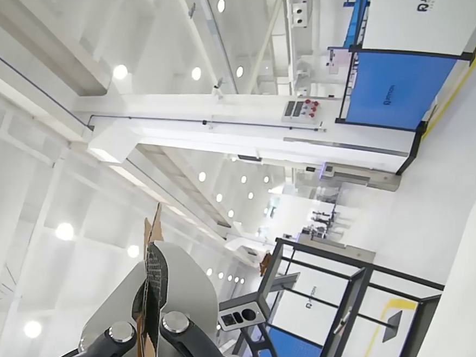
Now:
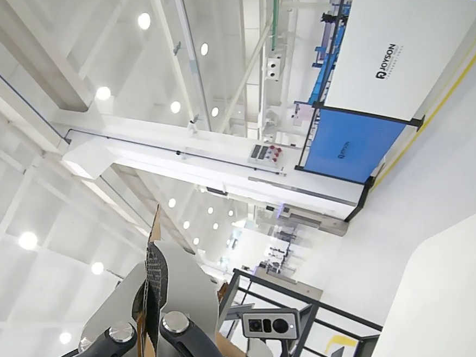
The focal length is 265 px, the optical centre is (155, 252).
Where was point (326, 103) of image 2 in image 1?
[364, 45]
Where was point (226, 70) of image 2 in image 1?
[246, 24]
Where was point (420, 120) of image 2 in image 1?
[472, 53]
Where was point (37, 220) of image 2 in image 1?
[71, 210]
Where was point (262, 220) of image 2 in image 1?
[302, 183]
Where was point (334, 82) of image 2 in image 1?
[370, 21]
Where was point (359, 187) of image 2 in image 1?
[411, 134]
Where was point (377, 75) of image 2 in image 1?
[418, 8]
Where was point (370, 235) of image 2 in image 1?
[424, 187]
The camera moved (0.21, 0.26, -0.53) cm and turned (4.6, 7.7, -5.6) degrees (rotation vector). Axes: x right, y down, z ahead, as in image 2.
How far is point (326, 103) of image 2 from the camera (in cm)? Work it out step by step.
Match in image 1: (364, 45)
Lens distortion: too large to triangulate
Depth ≈ 279.1 cm
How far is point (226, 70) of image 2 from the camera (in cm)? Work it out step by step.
Match in image 1: (246, 24)
Lens distortion: too large to triangulate
Depth ≈ 497.7 cm
